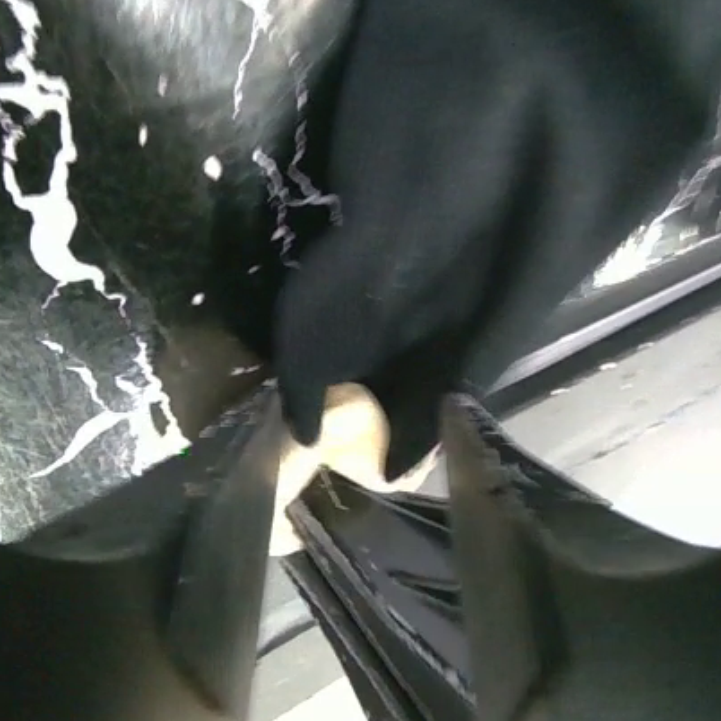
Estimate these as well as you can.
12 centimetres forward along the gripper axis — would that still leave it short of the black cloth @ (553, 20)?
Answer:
no
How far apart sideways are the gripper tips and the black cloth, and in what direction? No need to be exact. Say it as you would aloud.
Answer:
right: four centimetres
